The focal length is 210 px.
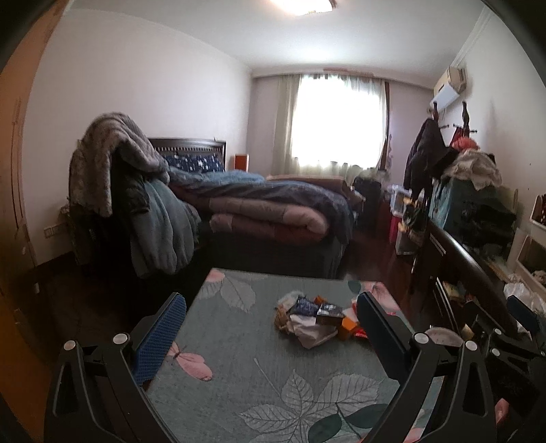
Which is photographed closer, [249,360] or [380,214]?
[249,360]

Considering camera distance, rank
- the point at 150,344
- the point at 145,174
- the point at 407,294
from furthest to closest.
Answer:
1. the point at 407,294
2. the point at 145,174
3. the point at 150,344

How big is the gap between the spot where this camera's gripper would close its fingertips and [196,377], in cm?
30.0

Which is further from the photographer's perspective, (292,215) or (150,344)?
(292,215)

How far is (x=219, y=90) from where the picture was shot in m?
2.58

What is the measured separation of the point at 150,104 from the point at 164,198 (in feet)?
6.02

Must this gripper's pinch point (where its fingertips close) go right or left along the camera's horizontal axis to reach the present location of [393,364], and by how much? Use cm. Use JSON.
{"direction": "right", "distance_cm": 5.2}

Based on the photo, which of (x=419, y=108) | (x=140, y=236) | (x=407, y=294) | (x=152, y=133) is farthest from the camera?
(x=419, y=108)

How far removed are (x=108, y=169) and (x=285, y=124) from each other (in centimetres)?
328.0

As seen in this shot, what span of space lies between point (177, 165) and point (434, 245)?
2.46 m

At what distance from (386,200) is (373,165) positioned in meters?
0.60

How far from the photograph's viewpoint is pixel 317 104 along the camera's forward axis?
2873 millimetres

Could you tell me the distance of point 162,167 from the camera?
2.452 feet

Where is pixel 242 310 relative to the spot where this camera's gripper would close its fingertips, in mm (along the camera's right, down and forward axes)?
(-66, 152, 350)

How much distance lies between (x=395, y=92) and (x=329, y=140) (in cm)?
146.7

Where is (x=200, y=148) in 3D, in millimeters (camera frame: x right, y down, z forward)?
(-961, -1192, 2634)

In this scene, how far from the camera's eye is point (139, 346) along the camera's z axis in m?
0.06

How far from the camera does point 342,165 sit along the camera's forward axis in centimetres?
303.2

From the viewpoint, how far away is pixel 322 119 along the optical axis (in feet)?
9.60

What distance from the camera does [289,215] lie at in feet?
2.71

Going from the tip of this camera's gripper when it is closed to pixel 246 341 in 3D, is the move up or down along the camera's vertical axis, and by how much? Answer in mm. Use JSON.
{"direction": "down", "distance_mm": 188}

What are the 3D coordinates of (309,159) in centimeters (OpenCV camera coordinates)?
(65.2, -121.8, 322.4)

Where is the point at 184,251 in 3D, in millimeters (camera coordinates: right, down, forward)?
(-347, 72, 804)

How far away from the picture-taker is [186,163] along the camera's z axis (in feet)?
6.92

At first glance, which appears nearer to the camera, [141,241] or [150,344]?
[150,344]

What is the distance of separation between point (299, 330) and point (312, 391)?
0.13 metres

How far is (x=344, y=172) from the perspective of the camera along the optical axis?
304.5 centimetres
